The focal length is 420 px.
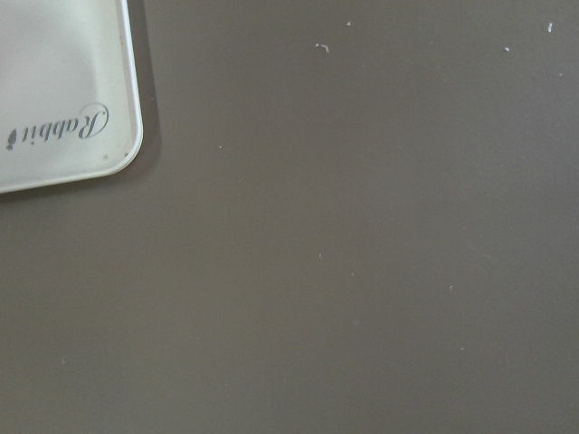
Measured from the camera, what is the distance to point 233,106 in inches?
12.69

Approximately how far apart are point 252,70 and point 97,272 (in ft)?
0.639

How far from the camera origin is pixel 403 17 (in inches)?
12.47

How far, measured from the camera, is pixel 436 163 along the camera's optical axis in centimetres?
30.5

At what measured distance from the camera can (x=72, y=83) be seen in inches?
12.97

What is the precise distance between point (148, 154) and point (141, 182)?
0.074 ft

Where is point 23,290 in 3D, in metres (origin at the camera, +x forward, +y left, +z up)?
(0.324, 0.206, -0.055)

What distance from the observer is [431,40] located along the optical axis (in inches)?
12.34

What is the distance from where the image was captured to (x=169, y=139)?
32.5cm

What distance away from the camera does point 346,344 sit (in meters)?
0.300

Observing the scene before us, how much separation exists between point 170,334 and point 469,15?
324mm

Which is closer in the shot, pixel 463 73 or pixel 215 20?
pixel 463 73

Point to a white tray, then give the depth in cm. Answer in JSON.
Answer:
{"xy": [54, 100], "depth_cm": 33.0}

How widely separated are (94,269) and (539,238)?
12.83 inches

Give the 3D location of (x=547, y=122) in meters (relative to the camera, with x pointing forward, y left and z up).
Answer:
(0.301, -0.185, 0.070)

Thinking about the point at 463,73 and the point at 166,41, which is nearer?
the point at 463,73

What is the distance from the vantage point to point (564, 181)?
29.6 cm

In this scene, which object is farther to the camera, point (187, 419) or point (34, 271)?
point (34, 271)
